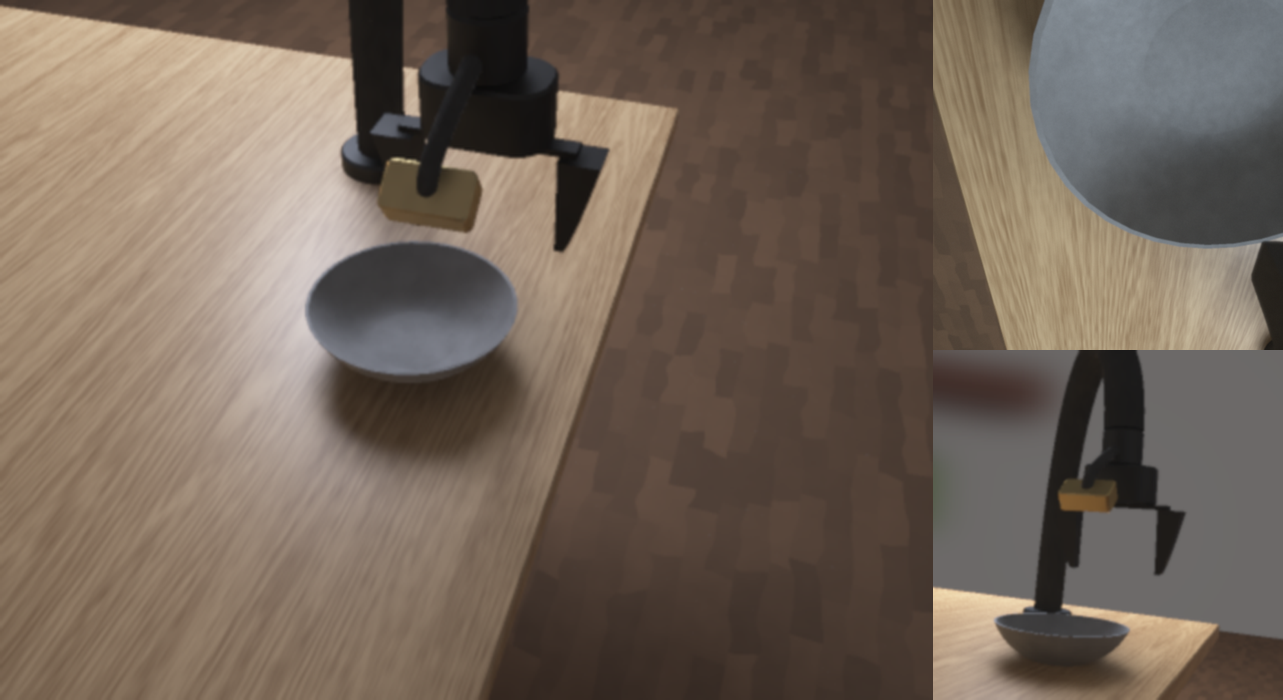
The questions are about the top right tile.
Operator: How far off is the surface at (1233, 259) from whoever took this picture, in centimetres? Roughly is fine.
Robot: 29 centimetres
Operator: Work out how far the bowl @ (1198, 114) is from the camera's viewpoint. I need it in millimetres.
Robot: 210 millimetres
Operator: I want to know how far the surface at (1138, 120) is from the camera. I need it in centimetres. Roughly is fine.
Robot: 21 centimetres
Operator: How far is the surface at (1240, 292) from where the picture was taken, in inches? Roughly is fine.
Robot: 12 inches
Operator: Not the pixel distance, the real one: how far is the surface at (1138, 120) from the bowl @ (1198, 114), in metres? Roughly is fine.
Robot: 0.03 metres
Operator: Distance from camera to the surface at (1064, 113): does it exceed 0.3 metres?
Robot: no
